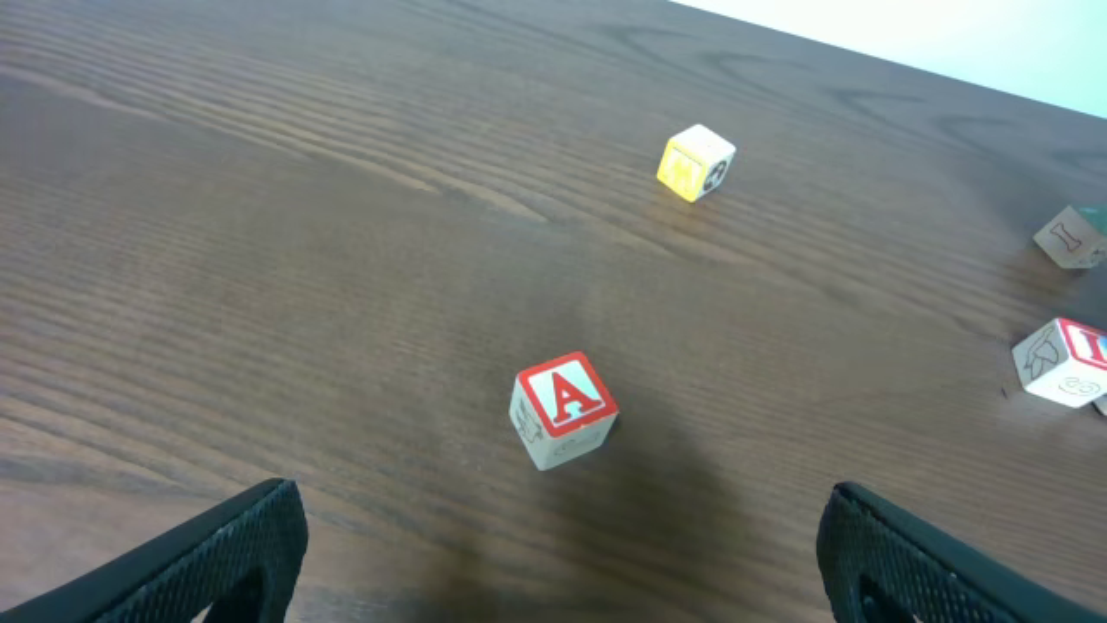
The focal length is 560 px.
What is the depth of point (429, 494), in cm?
20.8
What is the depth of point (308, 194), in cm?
29.3
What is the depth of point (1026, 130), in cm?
49.3
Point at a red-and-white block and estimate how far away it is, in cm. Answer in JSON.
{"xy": [1062, 352], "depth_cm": 27.7}
